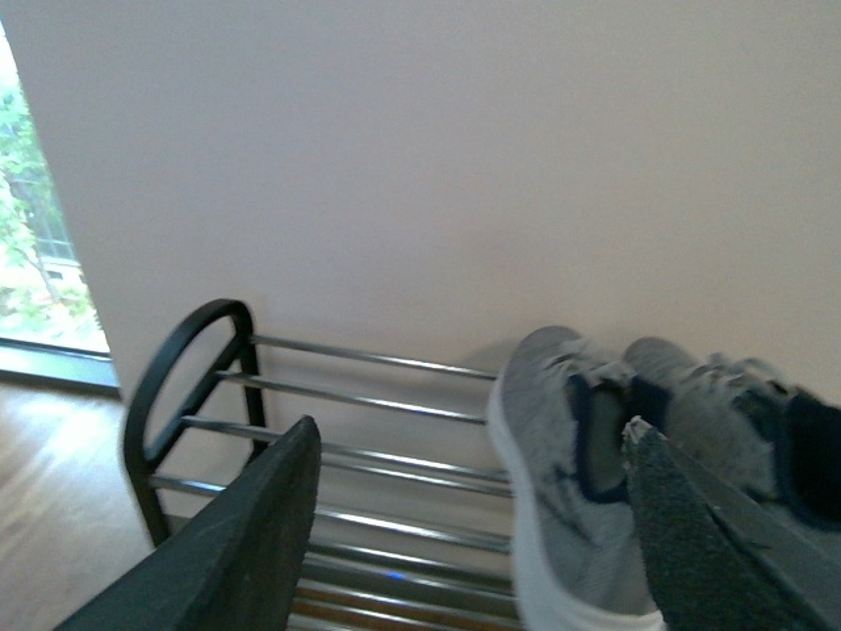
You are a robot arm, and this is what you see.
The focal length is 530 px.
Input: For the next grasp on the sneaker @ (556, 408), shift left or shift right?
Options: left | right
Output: right
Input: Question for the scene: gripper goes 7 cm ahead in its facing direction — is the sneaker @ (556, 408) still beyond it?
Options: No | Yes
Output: Yes
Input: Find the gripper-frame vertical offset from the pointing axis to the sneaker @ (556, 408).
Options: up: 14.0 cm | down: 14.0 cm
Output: down: 14.0 cm
